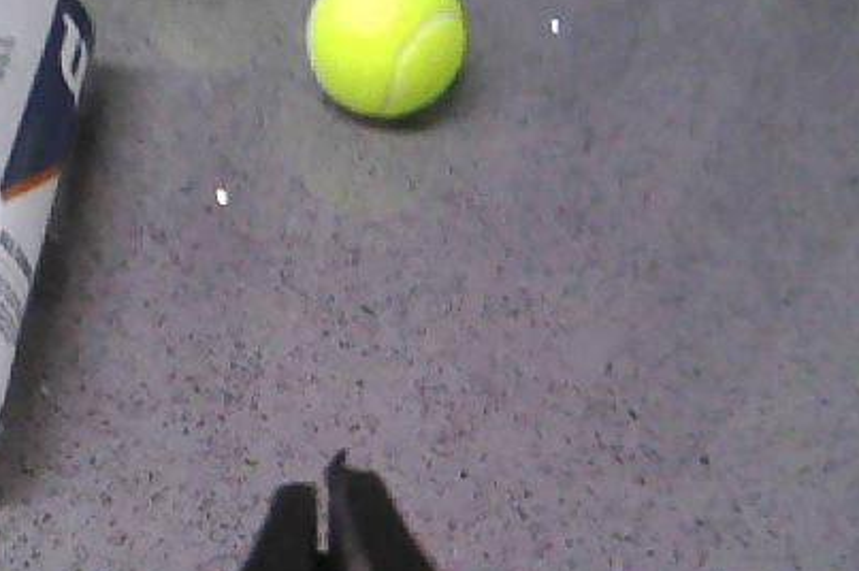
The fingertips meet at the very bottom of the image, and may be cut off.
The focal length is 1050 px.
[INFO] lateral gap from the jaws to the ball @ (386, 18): right: 0.025 m
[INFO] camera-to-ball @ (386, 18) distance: 0.419 m
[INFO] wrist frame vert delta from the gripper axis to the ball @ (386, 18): up: 0.018 m
